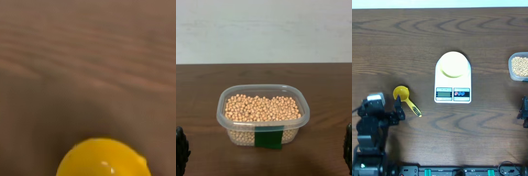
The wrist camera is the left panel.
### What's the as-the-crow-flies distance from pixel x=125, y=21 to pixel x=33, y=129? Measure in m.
It comes to 0.155 m.

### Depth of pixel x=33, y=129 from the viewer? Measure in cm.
It's about 28.0 cm away.

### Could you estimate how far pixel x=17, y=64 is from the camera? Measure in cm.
It's about 31.5 cm away.

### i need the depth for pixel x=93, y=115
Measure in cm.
29.5 cm from the camera.

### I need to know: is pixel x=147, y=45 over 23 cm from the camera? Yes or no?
Yes

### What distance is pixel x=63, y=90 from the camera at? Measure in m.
Pixel x=63, y=90 sits about 0.305 m away.

